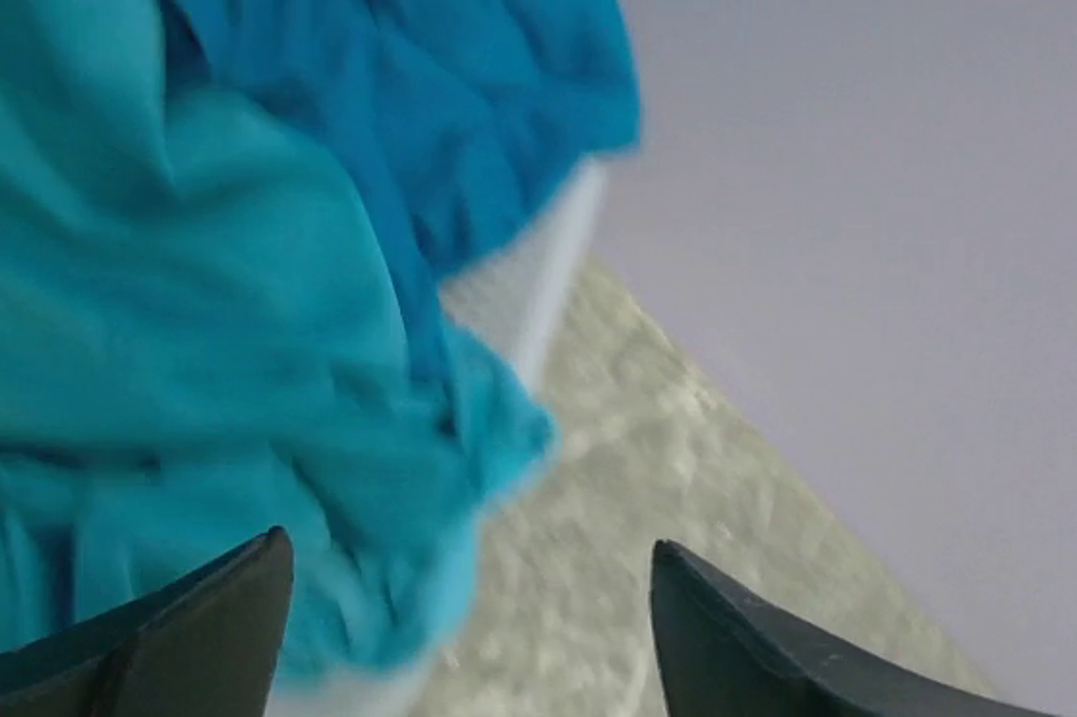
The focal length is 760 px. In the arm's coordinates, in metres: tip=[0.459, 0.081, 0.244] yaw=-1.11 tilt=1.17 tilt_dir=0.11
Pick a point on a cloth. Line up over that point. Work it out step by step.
Cloth: pixel (145, 368)
Spot straight below the gripper: (154, 570)
Error right in the image ≈ -0.040 m
Error up in the image ≈ 0.051 m
Image right, in the arm's axes = (cos(yaw), sin(yaw)) = (cos(-1.11), sin(-1.11)) = (0.445, -0.896)
Image up, in the arm's axes = (-sin(yaw), cos(yaw)) = (0.896, 0.445)
Move = error right * image right + error up * image up = -0.040 * (0.445, -0.896) + 0.051 * (0.896, 0.445) = (0.028, 0.059) m
Target = tip + move = (0.459, 0.081) + (0.028, 0.059) = (0.487, 0.140) m
Distance to move = sqrt(0.028^2 + 0.059^2) = 0.065 m
Lined up to begin with (within 0.02 m)? 0.065 >= 0.02, so no
